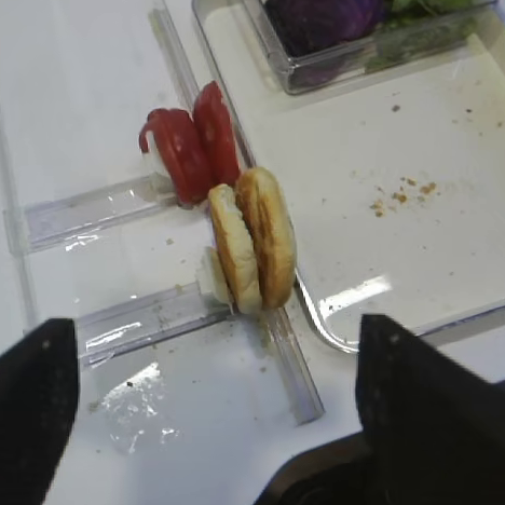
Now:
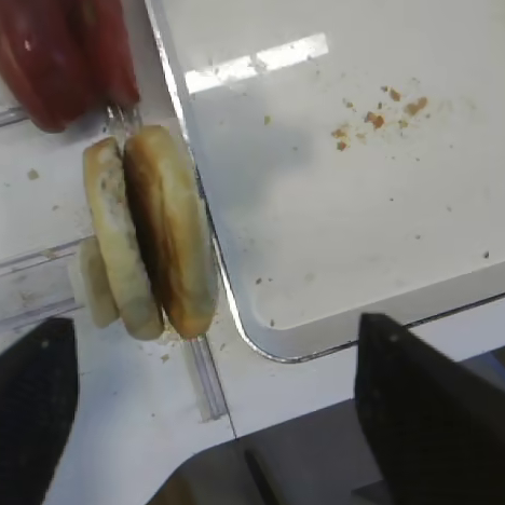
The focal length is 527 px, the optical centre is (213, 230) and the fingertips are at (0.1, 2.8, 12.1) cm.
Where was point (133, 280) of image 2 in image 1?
[244, 237]
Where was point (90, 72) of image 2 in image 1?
[211, 166]
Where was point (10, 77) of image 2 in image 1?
[169, 161]
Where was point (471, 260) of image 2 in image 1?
[499, 289]
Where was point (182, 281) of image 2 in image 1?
[272, 233]
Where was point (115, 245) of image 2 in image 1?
[231, 218]
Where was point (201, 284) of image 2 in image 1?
[287, 230]
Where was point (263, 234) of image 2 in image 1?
[331, 274]
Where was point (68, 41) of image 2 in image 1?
[200, 149]
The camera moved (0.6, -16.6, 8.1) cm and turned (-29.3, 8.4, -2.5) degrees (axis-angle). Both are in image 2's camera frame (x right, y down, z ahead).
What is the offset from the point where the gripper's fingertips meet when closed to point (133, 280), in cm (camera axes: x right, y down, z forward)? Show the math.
Same point in image 1: (244, 237)
Lens distortion: small
Corrected for the turn = (244, 237) rotated by (29.3, -8.4, 2.5) degrees = (170, -58)
Shift in y = -58 - 280 = -338 px
Pixels from centre = -58 - 230 = -288 px
Depth = (focal length · move down - pixels from centre · move ahead) / shift = (527 · (-16.6) - (-288) · 8.1) / (-338) = (-8748.2 - (-2332.8)) / (-338) = -6415.4 / (-338) = 19.0 cm
Right of the camera = (x - centre x) · depth / focal length = (133 - 213) · 19.0 / 527 = -2.9 cm
Down from the camera = (y - centre y) · depth / focal length = (280 - 230) · 19.0 / 527 = 1.8 cm
From the fingertips = (right, down, depth) - fingertips = (-2.9, 1.8, 19.0) - (0.1, 2.8, 12.1) = (-3.0, -1.0, 6.9) cm
Would the fingertips close on that exact spot? no
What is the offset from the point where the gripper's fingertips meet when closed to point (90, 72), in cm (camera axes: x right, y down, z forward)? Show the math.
Same point in image 1: (211, 166)
Lens distortion: small
Corrected for the turn = (211, 166) rotated by (29.3, -8.4, 2.5) degrees = (132, -162)
Shift in y = -162 - 72 = -234 px
Pixels from centre = -162 - 230 = -392 px
Depth = (focal length · move down - pixels from centre · move ahead) / shift = (527 · (-16.6) - (-392) · 8.1) / (-234) = (-8748.2 - (-3175.2)) / (-234) = -5573 / (-234) = 23.8 cm
Right of the camera = (x - centre x) · depth / focal length = (90 - 213) · 23.8 / 527 = -5.6 cm
Down from the camera = (y - centre y) · depth / focal length = (72 - 230) · 23.8 / 527 = -7.1 cm
From the fingertips = (right, down, depth) - fingertips = (-5.6, -7.1, 23.8) - (0.1, 2.8, 12.1) = (-5.7, -9.9, 11.7) cm
Would the fingertips close on that exact spot? no
